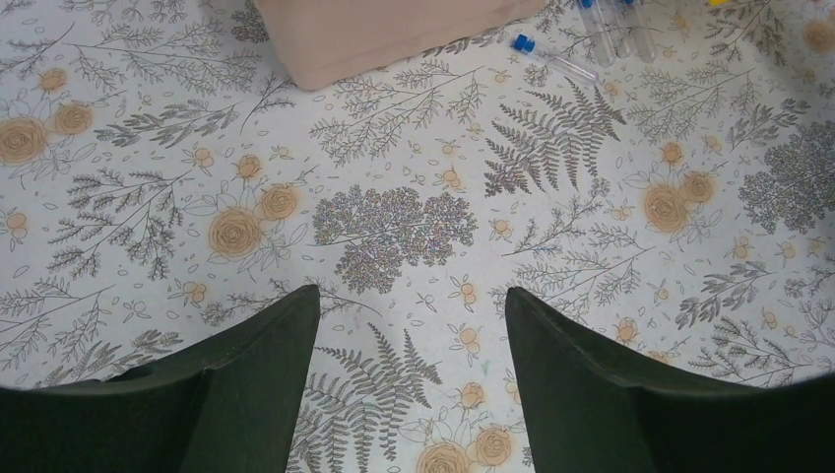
Q1. How much left-right adjustment before the fingers are lined up with the blue cap seen at (523, 44) (metres)? A rough figure will do.
A1. 0.10 meters to the right

Q2. How far does the camera sit from the blue cap seen at (523, 44) (metres)? A rough figure will do.
A2. 0.39 meters

Q3. what is distance of the floral table cover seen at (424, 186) to the camera
[metres] A rough figure will do.
A3. 0.35 meters

